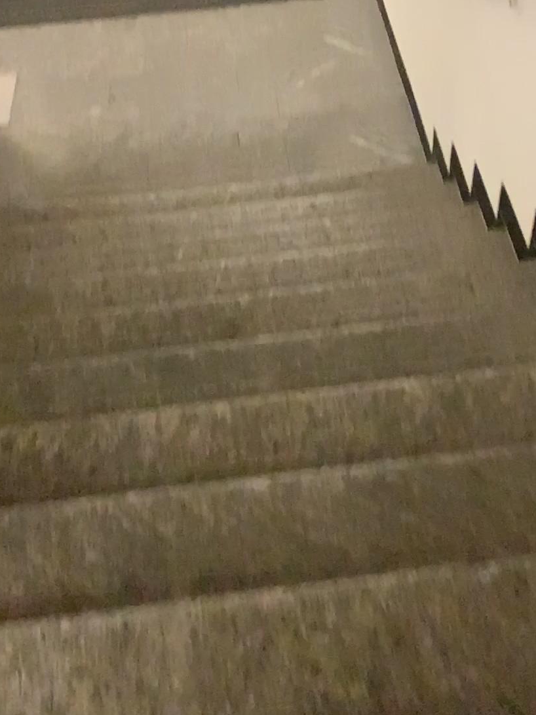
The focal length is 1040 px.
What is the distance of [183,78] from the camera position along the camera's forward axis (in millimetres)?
4876

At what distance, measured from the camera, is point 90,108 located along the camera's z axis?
4.70 meters

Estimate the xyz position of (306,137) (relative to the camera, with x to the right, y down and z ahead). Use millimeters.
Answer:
(164, -941, 4391)

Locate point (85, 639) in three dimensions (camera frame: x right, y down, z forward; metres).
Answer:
(-0.26, 0.41, 1.57)

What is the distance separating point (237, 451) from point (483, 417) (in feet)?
1.64

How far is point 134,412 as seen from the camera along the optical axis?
2262mm

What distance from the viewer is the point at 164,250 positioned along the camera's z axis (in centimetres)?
340

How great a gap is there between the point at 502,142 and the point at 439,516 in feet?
5.34

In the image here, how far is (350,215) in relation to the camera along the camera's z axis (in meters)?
3.55

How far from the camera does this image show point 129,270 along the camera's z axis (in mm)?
3237

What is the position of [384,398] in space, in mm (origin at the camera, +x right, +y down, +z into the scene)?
(246, 84, 2202)

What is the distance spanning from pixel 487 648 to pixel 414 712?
16cm

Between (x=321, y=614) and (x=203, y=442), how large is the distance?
1.94 feet

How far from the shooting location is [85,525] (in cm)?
188

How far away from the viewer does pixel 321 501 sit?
1.78 metres

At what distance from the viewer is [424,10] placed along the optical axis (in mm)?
3850
